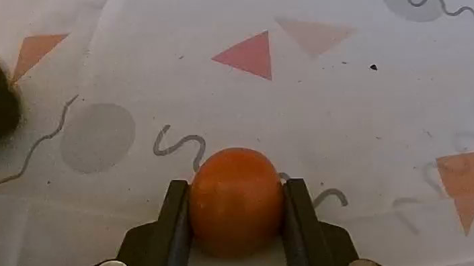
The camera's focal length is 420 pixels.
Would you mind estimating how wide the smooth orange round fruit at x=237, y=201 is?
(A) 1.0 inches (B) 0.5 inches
A
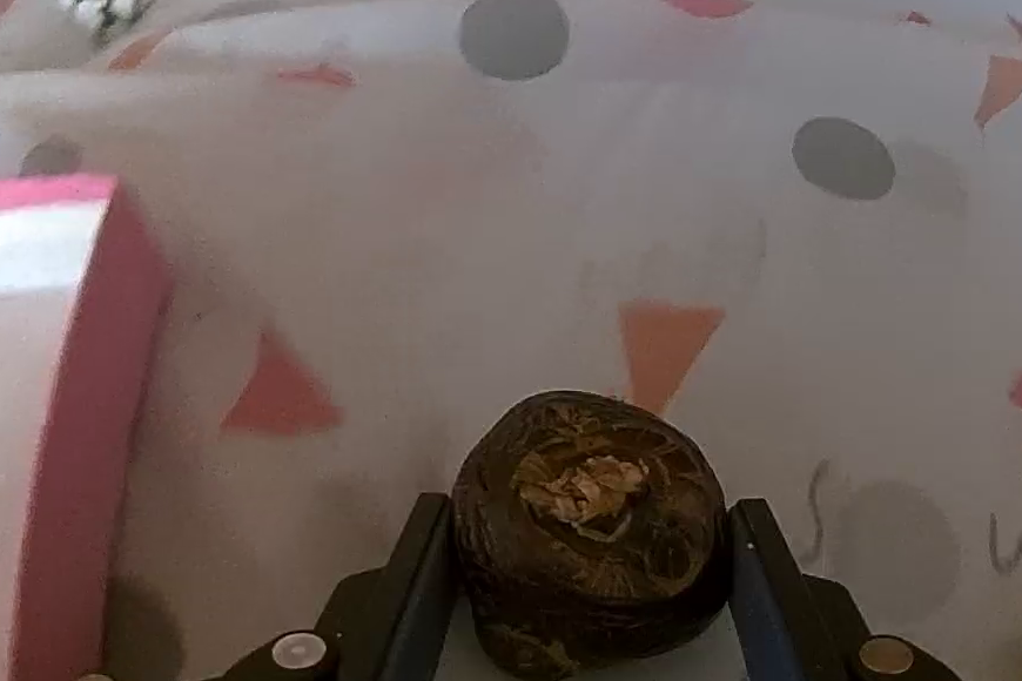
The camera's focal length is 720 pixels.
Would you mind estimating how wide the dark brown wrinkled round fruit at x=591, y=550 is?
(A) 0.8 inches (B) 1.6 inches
B
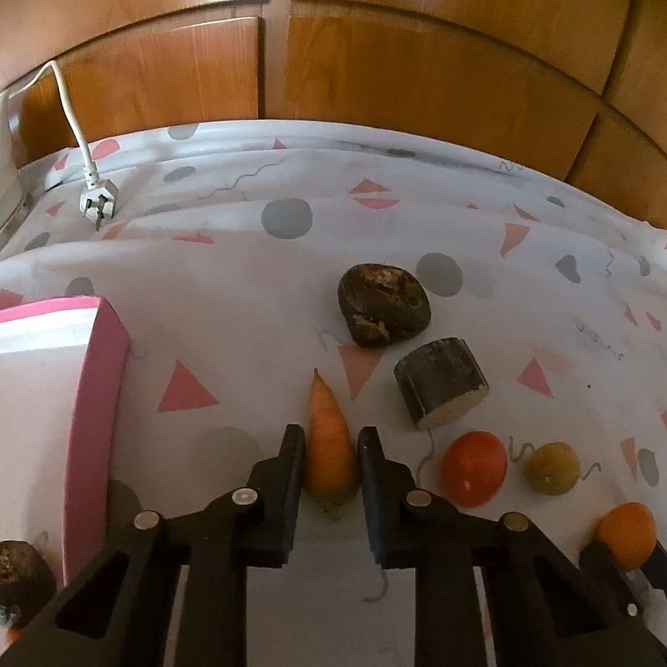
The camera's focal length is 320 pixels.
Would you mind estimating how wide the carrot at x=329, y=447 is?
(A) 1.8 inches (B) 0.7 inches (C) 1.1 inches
B
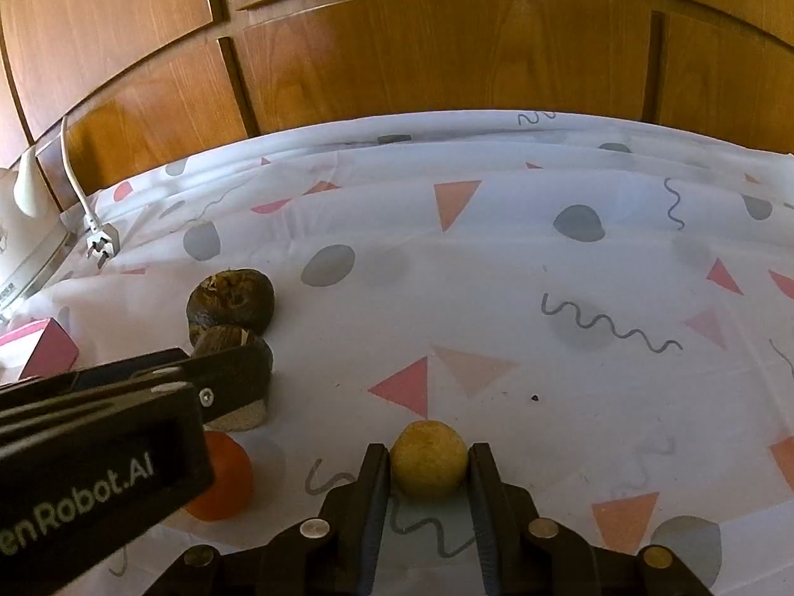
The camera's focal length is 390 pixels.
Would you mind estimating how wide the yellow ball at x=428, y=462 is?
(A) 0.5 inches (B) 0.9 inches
B
